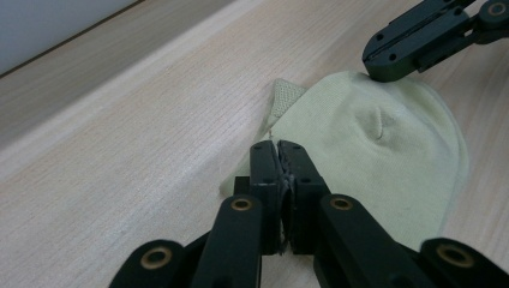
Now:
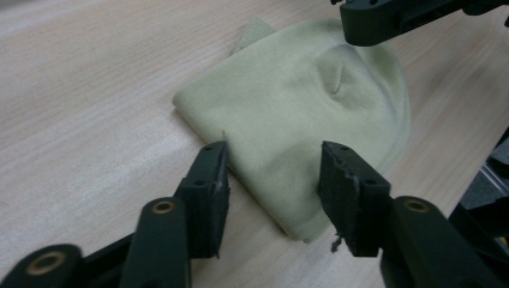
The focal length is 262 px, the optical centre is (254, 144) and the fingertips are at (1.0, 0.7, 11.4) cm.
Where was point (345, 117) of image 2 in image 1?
[398, 161]
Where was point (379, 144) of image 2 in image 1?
[442, 181]
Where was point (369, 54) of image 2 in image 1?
[402, 92]
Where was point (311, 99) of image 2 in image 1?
[357, 150]
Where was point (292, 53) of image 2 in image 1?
[326, 109]
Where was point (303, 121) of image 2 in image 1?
[355, 177]
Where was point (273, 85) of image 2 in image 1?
[314, 147]
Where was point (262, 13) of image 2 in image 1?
[285, 64]
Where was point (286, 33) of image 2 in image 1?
[314, 92]
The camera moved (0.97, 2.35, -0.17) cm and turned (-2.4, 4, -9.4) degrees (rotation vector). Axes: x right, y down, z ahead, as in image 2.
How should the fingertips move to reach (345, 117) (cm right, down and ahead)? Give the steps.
In image 1: (398, 161)
Lens distortion: small
Corrected for the turn = (398, 161) rotated by (2.4, -4, 9.4) degrees = (371, 171)
Disparity in y = 171 - 117 = 54 px
Pixels from centre = 171 - 144 = 27 px
Depth = (focal length * move down - pixels from centre * move ahead) / disparity = (262 * 2.35 - 27 * (-0.17)) / 54 = (615.7 - (-4.59)) / 54 = 620.29 / 54 = 11.5 cm
Right of the camera = (x - centre x) * depth / focal length = (345 - 254) * 11.5 / 262 = 4.0 cm
Down from the camera = (y - centre y) * depth / focal length = (117 - 144) * 11.5 / 262 = -1.2 cm
Offset = (right, down, depth) - fingertips = (4.0, -1.2, 11.5) - (1.0, 0.7, 11.4) = (3.0, -1.9, 0.1) cm
Would the fingertips close on that exact spot? no
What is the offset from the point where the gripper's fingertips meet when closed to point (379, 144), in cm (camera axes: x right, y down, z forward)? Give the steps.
In image 1: (442, 181)
Lens distortion: small
Corrected for the turn = (442, 181) rotated by (2.4, -4, 9.4) degrees = (407, 196)
Disparity in y = 196 - 144 = 52 px
Pixels from centre = 196 - 144 = 52 px
Depth = (focal length * move down - pixels from centre * move ahead) / disparity = (262 * 2.35 - 52 * (-0.17)) / 52 = (615.7 - (-8.84)) / 52 = 624.54 / 52 = 12.0 cm
Right of the camera = (x - centre x) * depth / focal length = (379 - 254) * 12.0 / 262 = 5.7 cm
Down from the camera = (y - centre y) * depth / focal length = (144 - 144) * 12.0 / 262 = 0.0 cm
Offset = (right, down, depth) - fingertips = (5.7, 0.0, 12.0) - (1.0, 0.7, 11.4) = (4.7, -0.7, 0.6) cm
Would the fingertips close on that exact spot? maybe
